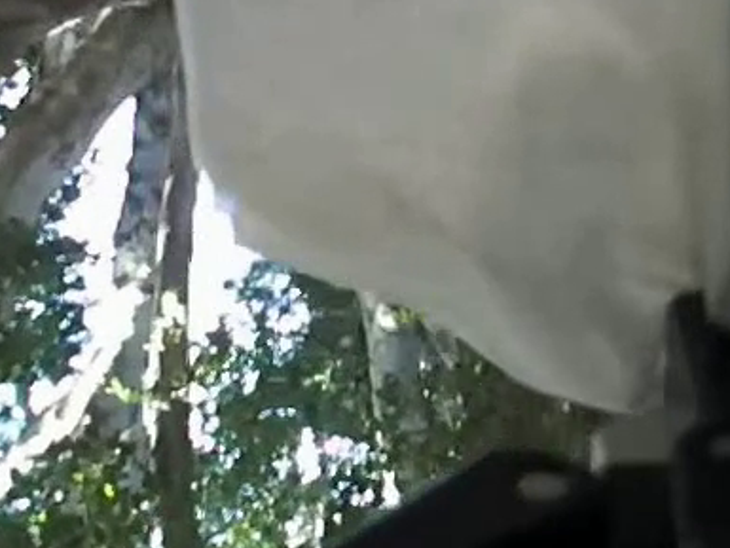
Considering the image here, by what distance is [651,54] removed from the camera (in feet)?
0.529

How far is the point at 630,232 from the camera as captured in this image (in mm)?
169

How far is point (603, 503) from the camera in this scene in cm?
12.2

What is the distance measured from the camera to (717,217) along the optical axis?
0.535 ft

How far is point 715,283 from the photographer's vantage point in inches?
6.45

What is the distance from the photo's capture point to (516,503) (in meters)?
0.117

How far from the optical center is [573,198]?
170mm

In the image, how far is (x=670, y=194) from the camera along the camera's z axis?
165mm
